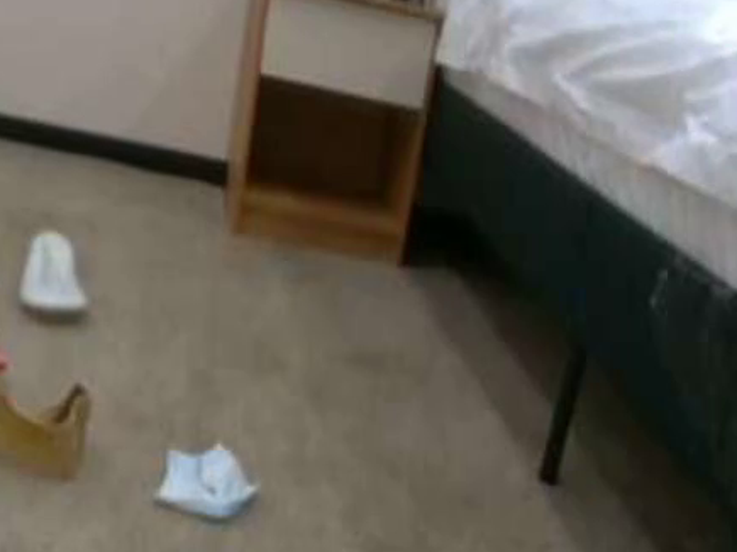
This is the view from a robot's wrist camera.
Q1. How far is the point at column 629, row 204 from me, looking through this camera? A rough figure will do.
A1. Looks like 114cm.

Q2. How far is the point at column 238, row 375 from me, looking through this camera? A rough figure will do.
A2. Looks like 130cm.

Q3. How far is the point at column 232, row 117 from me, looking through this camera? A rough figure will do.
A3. Looks like 210cm.

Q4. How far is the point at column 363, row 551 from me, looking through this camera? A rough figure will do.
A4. Looks like 101cm.

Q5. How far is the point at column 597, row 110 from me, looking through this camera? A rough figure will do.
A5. Looks like 121cm.

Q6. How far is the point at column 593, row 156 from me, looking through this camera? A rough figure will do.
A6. Looks like 123cm.

